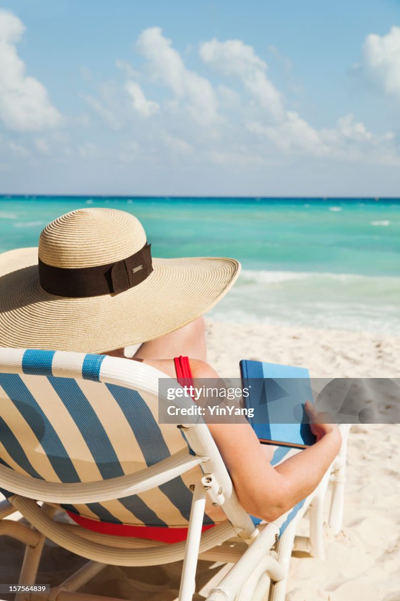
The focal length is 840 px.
The true width of the blue book is 0.16 m.
The real width of the chair leg at (317, 526) is roughly 0.03 m.
The picture puts the chair leg at (317, 526) at a depth of 2.16 m.
